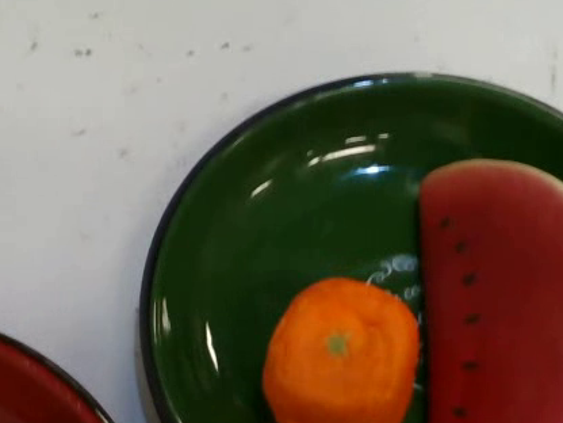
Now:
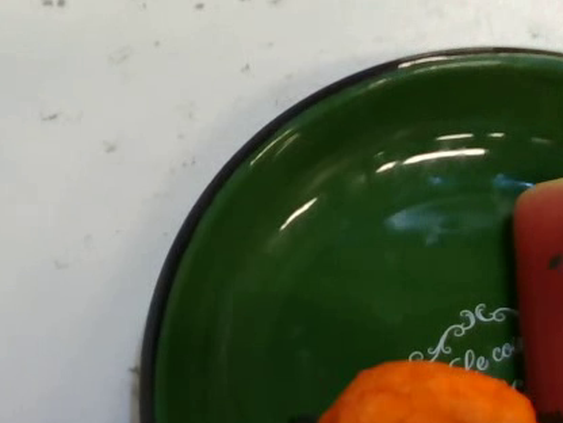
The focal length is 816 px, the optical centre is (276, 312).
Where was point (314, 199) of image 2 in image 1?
[269, 182]
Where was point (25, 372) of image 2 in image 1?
[58, 311]
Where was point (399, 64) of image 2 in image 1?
[335, 85]
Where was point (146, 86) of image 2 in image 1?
[149, 109]
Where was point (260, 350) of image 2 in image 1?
[231, 292]
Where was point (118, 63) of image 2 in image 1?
[129, 93]
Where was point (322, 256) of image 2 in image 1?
[278, 226]
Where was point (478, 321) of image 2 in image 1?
[394, 271]
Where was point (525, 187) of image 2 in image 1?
[429, 173]
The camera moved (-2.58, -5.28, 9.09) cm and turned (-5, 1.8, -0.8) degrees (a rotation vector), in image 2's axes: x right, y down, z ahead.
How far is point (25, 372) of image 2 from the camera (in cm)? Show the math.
Same point in image 1: (58, 311)
Lens distortion: small
With the camera's turn undone = (58, 311) rotated by (5, -1.8, 0.8) degrees = (30, 236)
Shift in y = 236 - 372 = -136 px
Pixels from centre = 236 - 312 = -76 px
Depth = (focal length * move down - pixels from centre * move ahead) / shift = (816 * (-5.28) - (-76) * 9.09) / (-136) = (-4308.48 - (-690.84)) / (-136) = -3617.64 / (-136) = 26.6 cm
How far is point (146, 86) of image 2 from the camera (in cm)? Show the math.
Same point in image 1: (149, 109)
Lens distortion: small
With the camera's turn undone = (149, 109) rotated by (5, -1.8, 0.8) degrees = (122, 28)
Shift in y = 28 - 86 = -58 px
Pixels from centre = 28 - 312 = -284 px
Depth = (focal length * move down - pixels from centre * move ahead) / shift = (816 * (-5.28) - (-284) * 9.09) / (-58) = (-4308.48 - (-2581.56)) / (-58) = -1726.92 / (-58) = 29.8 cm
